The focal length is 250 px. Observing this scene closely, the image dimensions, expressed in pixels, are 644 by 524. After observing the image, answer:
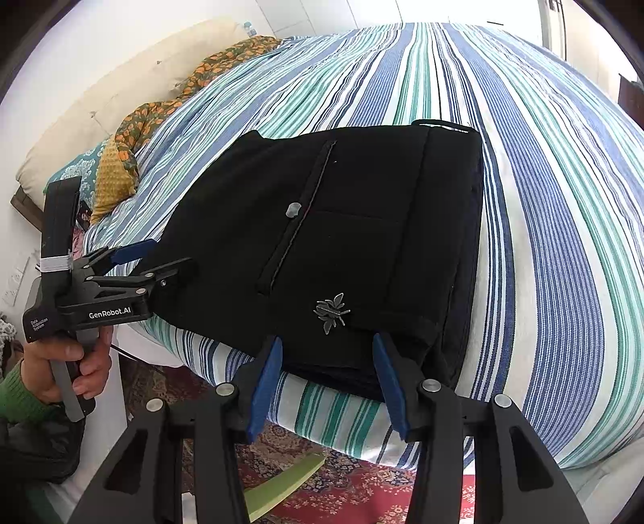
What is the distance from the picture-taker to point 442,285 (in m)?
0.109

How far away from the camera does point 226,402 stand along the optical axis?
0.219ft

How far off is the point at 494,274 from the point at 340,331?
0.099 m

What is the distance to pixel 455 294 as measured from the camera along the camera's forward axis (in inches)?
4.47

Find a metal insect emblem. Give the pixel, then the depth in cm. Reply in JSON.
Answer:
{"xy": [332, 312], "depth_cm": 12.0}

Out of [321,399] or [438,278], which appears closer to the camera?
[438,278]

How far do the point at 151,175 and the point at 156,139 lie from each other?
209mm

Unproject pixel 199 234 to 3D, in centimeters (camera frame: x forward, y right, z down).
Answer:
(18.3, -10.3, -3.4)

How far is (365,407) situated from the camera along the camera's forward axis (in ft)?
0.399

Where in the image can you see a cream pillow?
(101, 105)

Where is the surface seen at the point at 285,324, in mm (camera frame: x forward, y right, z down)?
(127, -20, 25)

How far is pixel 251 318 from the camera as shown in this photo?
13.6 cm

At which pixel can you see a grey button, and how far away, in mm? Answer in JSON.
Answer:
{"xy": [293, 210], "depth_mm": 153}

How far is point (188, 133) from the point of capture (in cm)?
56.2

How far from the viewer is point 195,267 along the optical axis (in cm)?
16.5

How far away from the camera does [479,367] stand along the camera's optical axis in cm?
10.2

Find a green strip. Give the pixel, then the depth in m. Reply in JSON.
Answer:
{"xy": [282, 484], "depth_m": 0.300}

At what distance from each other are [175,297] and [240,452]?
2.045 ft

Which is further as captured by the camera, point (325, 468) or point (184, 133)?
point (184, 133)

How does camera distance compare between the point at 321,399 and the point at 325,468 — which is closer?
the point at 321,399

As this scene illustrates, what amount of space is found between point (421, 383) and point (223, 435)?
2.54 inches

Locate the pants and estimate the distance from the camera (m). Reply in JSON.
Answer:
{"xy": [342, 210], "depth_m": 0.143}

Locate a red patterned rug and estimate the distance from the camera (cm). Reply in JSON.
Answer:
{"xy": [342, 484], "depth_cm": 41.2}
